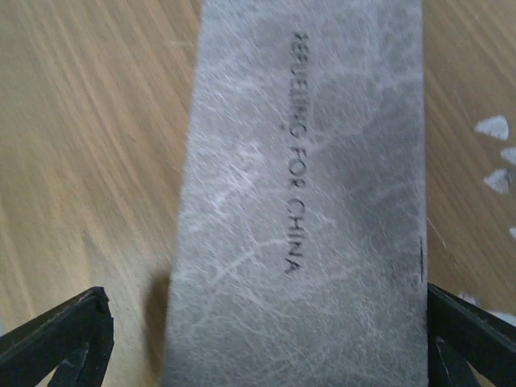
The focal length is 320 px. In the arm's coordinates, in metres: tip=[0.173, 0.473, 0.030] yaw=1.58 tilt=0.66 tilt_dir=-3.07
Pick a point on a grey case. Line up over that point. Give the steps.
Grey case: pixel (298, 286)
Spot straight below the gripper: (260, 303)
Offset right in the image ≈ 0.011 m
Offset up in the image ≈ 0.007 m
Image right, in the arm's axes = (cos(yaw), sin(yaw)) = (cos(1.58), sin(1.58)) = (-0.009, 1.000)
Image up, in the arm's axes = (-sin(yaw), cos(yaw)) = (-1.000, -0.009)
Move = offset right × image right + offset up × image up = 0.011 × (-0.009, 1.000) + 0.007 × (-1.000, -0.009) = (-0.007, 0.011) m
New position = tip + move = (0.173, 0.473) + (-0.007, 0.011) = (0.166, 0.484) m
Distance to move = √((-0.007)² + 0.011²) = 0.013 m
Already lined up (within 0.02 m)? 0.013 < 0.02, so yes
